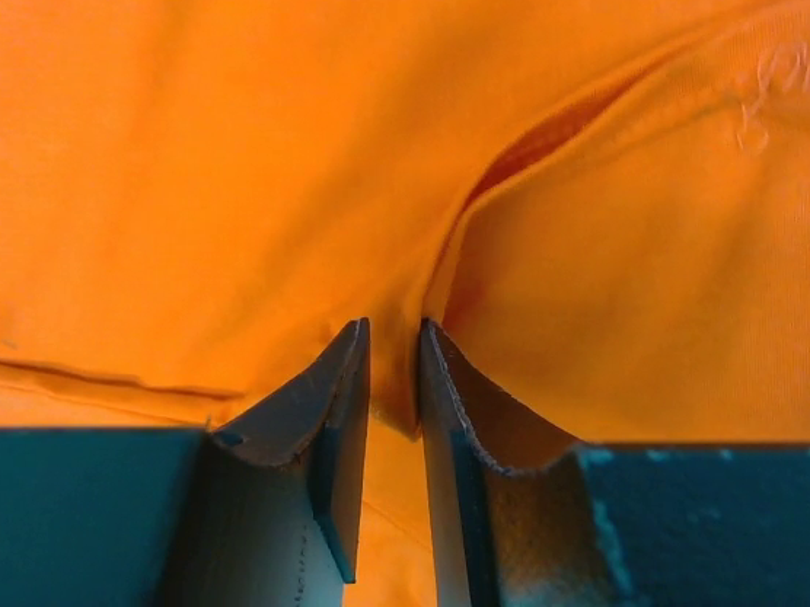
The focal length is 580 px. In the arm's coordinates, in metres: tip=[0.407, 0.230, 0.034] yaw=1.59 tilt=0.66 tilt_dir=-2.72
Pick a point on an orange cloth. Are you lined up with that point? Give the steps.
Orange cloth: pixel (219, 134)
Where the gripper would land, going straight down: (401, 324)
Gap right in the picture ≈ -0.056 m
Gap up in the picture ≈ 0.050 m
Picture right, in the arm's axes = (cos(yaw), sin(yaw)) = (cos(1.59), sin(1.59)) = (-0.019, 1.000)
Picture up, in the arm's axes = (-sin(yaw), cos(yaw)) = (-1.000, -0.019)
Move = gap right × picture right + gap up × picture up = -0.056 × (-0.019, 1.000) + 0.050 × (-1.000, -0.019) = (-0.049, -0.057) m
New position = tip + move = (0.407, 0.230) + (-0.049, -0.057) = (0.358, 0.173) m
Length of the move = √((-0.049)² + (-0.057)²) = 0.075 m
Lined up (within 0.02 m)? 0.075 ≥ 0.02, so no
